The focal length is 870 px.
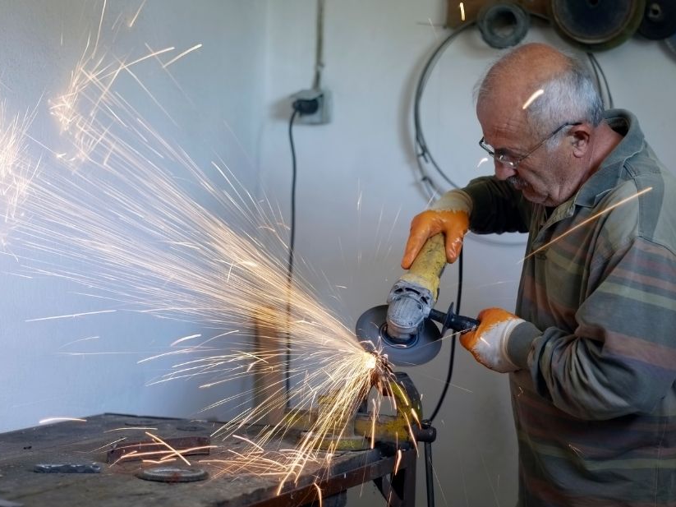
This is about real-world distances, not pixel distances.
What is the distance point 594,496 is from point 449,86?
196 cm

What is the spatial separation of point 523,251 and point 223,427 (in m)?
1.59

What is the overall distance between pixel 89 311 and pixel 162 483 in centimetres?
114

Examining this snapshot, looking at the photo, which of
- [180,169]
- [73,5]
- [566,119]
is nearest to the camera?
[566,119]

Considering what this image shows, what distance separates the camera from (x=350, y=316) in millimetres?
3803

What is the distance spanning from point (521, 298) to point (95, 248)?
134 centimetres

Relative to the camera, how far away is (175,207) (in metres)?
3.24

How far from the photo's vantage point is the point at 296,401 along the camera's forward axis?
3.82 meters

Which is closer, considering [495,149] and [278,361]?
[495,149]

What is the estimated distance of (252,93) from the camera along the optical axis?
3834mm

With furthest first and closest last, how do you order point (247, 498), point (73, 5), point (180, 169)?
point (180, 169), point (73, 5), point (247, 498)

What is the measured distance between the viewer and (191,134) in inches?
133

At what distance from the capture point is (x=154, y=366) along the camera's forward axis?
10.7ft

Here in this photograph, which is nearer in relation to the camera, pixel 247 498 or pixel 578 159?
pixel 247 498

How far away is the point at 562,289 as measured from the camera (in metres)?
2.18

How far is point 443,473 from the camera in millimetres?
3708

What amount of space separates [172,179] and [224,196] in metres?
0.44

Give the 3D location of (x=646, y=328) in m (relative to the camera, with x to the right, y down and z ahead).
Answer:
(0.68, 0.16, 1.88)

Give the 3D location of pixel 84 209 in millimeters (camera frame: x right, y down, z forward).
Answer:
(-787, -138, 2729)

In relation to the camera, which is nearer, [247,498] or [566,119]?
[247,498]

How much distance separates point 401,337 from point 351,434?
0.28 m

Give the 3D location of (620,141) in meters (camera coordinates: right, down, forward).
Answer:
(0.72, -0.29, 2.19)

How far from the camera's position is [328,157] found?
3821 mm
